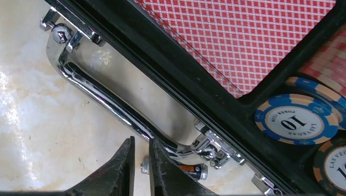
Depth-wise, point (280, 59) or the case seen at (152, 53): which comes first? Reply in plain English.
Between point (280, 59) and the case seen at (152, 53), the one that comes first in depth is the case seen at (152, 53).
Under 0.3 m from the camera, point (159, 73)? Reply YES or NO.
YES
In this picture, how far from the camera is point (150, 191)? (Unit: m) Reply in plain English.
The distance between the lens and point (150, 191) is 0.173 m.
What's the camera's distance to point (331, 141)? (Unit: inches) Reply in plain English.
The depth of point (331, 141) is 6.6 in.
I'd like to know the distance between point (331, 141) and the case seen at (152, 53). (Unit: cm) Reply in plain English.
The 3D distance between point (331, 141) and the case seen at (152, 53) comes to 12.9 cm.
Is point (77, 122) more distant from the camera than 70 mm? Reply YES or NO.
YES
